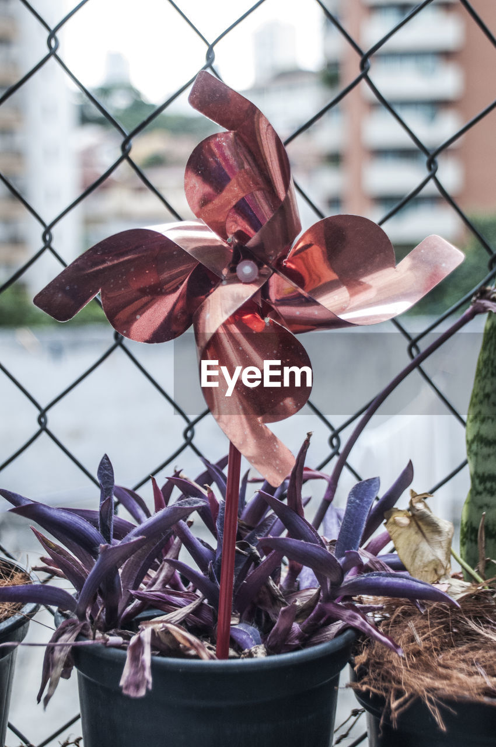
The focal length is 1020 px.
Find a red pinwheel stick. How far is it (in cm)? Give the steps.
Location: (228, 554)
Edge pixels: (222, 658), (234, 446)
Span in pixels = sqrt((234 - 222)**2 + (658 - 446)**2) = 212 px
True span ~ 12.1 cm
Distance from the camera = focal length * true span / span in pixels = 1020 * 12.1 / 212 = 58.2 cm
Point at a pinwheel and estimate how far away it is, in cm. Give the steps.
Location: (247, 274)
Edge pixels: (97, 244), (408, 307)
Span in pixels = sqrt((408 - 97)**2 + (307 - 244)**2) = 317 px
True span ~ 17.6 cm
Distance from the camera = focal length * true span / span in pixels = 1020 * 17.6 / 317 = 56.6 cm
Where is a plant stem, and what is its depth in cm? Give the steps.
Location: (384, 393)
Edge pixels: (313, 523), (479, 299)
Span in pixels = sqrt((479 - 313)**2 + (523 - 299)**2) = 279 px
True span ~ 17.9 cm
Distance from the camera = focal length * true span / span in pixels = 1020 * 17.9 / 279 = 65.4 cm
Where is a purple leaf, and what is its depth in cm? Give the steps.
Location: (391, 587)
Edge pixels: (333, 590), (457, 603)
Span in pixels = sqrt((457 - 333)**2 + (603 - 590)**2) = 125 px
True span ~ 7.1 cm
Distance from the camera = focal length * true span / span in pixels = 1020 * 7.1 / 125 = 57.9 cm
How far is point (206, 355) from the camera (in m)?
0.55
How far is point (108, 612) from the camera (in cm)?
60.5
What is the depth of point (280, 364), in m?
0.56
